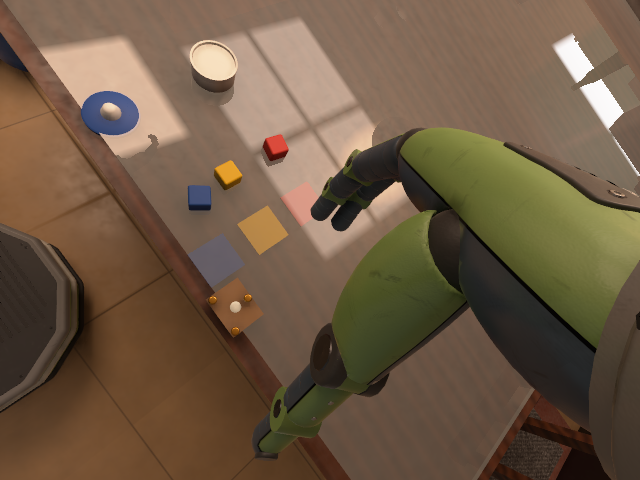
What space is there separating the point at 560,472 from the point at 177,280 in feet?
7.673

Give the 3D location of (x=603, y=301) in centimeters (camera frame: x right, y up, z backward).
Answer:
(4.2, -0.9, -4.7)

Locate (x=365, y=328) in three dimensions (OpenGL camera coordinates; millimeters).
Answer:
(13, -25, -90)

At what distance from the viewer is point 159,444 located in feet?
4.037

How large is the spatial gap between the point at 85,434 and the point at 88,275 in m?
0.579

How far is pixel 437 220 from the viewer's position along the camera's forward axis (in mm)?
81

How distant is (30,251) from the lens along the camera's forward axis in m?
1.013

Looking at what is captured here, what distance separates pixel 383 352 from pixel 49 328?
126.0cm

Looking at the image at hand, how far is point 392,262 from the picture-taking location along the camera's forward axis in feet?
0.272

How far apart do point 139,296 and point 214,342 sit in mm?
361

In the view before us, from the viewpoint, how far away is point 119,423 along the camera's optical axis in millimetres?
1202

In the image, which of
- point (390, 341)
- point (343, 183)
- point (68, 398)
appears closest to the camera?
point (390, 341)

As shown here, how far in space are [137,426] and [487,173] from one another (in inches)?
60.66

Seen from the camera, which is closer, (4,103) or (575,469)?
(4,103)

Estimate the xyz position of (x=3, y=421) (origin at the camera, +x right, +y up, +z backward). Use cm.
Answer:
(-108.2, -62.1, -109.5)

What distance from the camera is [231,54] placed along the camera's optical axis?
79.3 cm

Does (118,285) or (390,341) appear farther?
(118,285)

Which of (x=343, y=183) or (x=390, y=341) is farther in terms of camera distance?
(x=343, y=183)

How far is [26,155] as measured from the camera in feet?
4.228

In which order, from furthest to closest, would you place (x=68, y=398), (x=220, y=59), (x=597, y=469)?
(x=597, y=469) > (x=68, y=398) > (x=220, y=59)

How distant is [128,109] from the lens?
2.375 ft

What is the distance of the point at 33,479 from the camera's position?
1089mm

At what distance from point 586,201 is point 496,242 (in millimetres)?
17
